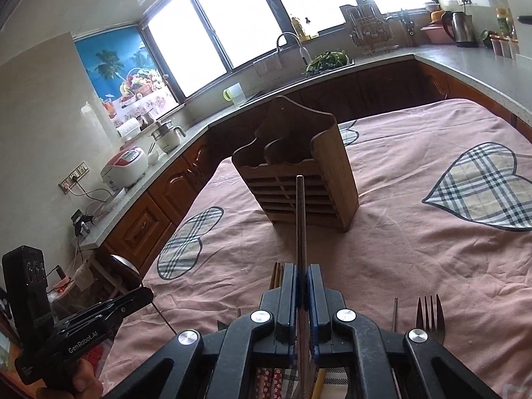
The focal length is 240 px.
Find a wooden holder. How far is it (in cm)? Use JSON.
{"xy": [297, 138], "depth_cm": 32.2}
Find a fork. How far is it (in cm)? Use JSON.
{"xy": [435, 329], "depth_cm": 17.0}
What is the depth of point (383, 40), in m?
1.23
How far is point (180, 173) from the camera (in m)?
1.28
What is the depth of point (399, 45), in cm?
123.7
